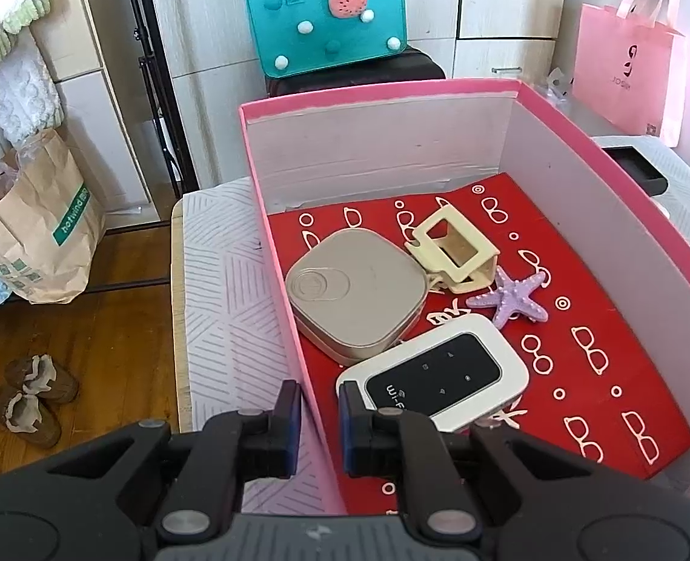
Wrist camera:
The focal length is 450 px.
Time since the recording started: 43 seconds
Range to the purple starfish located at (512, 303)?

26.0 cm

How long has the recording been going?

The recording has been going for 43 seconds.

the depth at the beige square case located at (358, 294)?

25.4 cm

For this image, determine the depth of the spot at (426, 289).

25.7 cm

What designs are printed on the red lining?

It has white outlines of eyeglasses and small circles on it.

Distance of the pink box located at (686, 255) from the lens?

18.6 cm

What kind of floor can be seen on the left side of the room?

A brown wooden floor

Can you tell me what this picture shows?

A black gripper is poised over an open pink-edged box on a table, holding a beige rounded case, a white Wi-Fi device, a pale yellow frame-like piece and a purple starfish.

